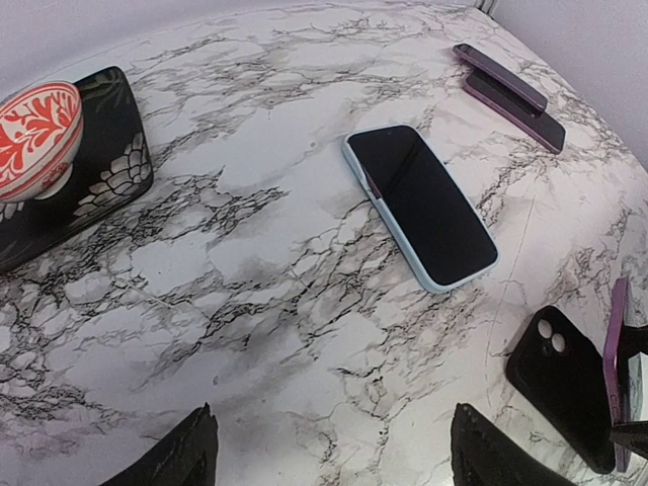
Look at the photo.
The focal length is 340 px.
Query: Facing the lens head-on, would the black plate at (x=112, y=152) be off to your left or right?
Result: right
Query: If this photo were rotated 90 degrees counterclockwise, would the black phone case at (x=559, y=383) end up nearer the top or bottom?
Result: top
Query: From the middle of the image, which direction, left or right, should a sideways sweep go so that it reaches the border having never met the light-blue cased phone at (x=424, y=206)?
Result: left
